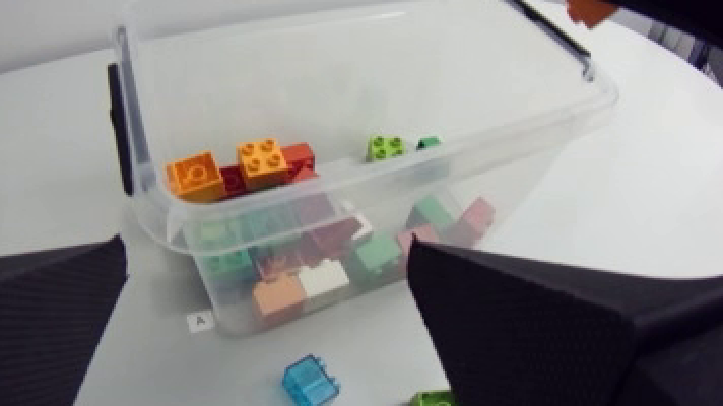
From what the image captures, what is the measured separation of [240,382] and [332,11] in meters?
0.268

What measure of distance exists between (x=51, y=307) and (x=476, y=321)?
0.076m

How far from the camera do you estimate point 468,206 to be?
28.5cm

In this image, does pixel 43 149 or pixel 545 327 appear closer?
pixel 545 327

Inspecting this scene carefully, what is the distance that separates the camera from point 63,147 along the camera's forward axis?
372 mm

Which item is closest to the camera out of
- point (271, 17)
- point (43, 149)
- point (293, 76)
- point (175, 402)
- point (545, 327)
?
point (545, 327)

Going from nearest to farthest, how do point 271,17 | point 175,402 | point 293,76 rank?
point 175,402 < point 271,17 < point 293,76

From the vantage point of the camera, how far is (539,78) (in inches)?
12.23

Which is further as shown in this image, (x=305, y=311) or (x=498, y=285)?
(x=305, y=311)

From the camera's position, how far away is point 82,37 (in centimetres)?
46.1

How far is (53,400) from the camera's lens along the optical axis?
2.51 inches

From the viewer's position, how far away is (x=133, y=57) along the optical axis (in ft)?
0.683

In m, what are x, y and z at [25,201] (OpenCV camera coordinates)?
(-0.291, 0.009, 0.326)

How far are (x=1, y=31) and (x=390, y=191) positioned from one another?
1.683ft

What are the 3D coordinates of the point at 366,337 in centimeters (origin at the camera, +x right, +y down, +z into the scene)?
(0.6, 9.7, 32.3)

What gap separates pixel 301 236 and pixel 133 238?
0.193 metres

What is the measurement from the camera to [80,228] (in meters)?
0.326

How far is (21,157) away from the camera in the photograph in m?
0.353

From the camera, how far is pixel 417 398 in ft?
0.921

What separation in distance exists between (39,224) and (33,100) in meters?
0.180

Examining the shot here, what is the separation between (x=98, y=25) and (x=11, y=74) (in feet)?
0.423

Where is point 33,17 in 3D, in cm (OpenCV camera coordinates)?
(-37.9, -21.1, 40.5)

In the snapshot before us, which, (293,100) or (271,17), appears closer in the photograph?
(271,17)
